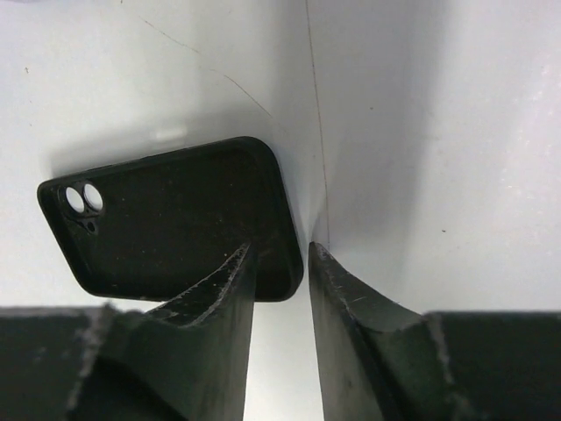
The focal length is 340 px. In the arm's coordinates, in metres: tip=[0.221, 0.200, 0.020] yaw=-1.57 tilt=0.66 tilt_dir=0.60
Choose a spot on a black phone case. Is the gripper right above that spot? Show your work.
Black phone case: pixel (180, 210)
Where the gripper would land: (284, 239)
Error right in the picture ≈ -0.057 m
Error up in the picture ≈ 0.006 m
Picture right, in the arm's axes = (cos(yaw), sin(yaw)) = (cos(-1.57), sin(-1.57)) = (0.001, -1.000)
Picture up, in the arm's axes = (-sin(yaw), cos(yaw)) = (1.000, 0.001)
Move = error right × picture right + error up × picture up = -0.057 × (0.001, -1.000) + 0.006 × (1.000, 0.001) = (0.006, 0.057) m
New position = tip + move = (0.221, 0.200) + (0.006, 0.057) = (0.227, 0.257) m
Length of the move = √(0.006² + 0.057²) = 0.057 m
Lined up (within 0.02 m)? 0.057 ≥ 0.02, so no
